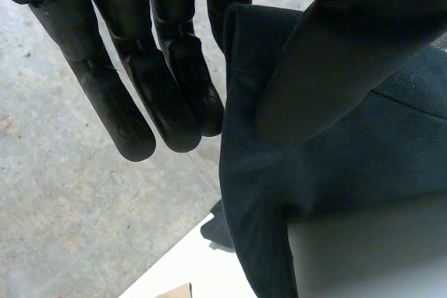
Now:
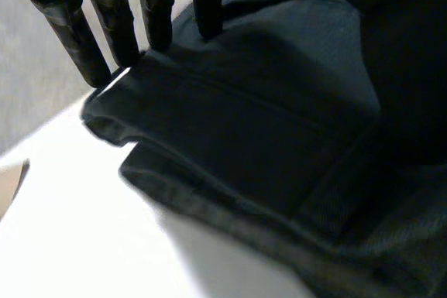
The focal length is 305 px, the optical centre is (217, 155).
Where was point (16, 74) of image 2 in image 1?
[159, 200]
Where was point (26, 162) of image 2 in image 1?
[189, 282]
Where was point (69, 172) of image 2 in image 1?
[245, 293]
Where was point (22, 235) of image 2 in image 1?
out of view
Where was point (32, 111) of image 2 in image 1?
[169, 229]
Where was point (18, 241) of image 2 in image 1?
out of view
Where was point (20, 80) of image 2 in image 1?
[161, 205]
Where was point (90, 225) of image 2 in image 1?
out of view
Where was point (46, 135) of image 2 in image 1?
[189, 253]
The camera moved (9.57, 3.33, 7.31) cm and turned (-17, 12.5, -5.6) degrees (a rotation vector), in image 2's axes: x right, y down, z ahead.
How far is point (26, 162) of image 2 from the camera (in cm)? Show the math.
Match in image 1: (189, 282)
Lens distortion: small
Corrected for the turn = (189, 282) rotated by (17, -12.5, 5.6) degrees = (116, 182)
Disparity in x = 116 − 26 = 90 px
Pixels from centre = 116 − 217 = -101 px
Depth = (focal length × move right − pixels from centre × move ahead) ÷ disparity = (305 × 9.57 − (-101) × 7.31) ÷ 90 = (2918.85 − (-738.31)) ÷ 90 = 3657.16 ÷ 90 = 40.6 cm
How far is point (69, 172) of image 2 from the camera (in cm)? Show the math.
Match in image 1: (245, 293)
Lens distortion: small
Corrected for the turn = (245, 293) rotated by (17, -12.5, 5.6) degrees = (170, 194)
Disparity in x = 170 − 69 = 101 px
Pixels from centre = 170 − 217 = -47 px
Depth = (focal length × move right − pixels from centre × move ahead) ÷ disparity = (305 × 9.57 − (-47) × 7.31) ÷ 101 = (2918.85 − (-343.57)) ÷ 101 = 3262.42 ÷ 101 = 32.3 cm
